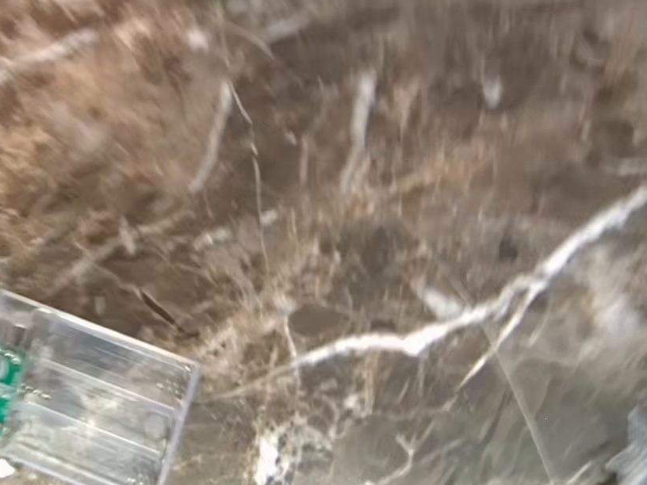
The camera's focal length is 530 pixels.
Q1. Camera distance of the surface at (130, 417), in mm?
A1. Approx. 181 mm.

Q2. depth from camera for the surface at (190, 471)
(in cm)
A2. Approx. 18.4 cm.

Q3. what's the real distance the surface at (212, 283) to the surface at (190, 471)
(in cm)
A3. Approx. 6.4 cm.

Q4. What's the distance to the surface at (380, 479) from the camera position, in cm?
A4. Approx. 20.0 cm.

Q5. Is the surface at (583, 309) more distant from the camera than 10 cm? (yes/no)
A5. Yes.

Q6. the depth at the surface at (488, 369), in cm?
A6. Approx. 21.5 cm.

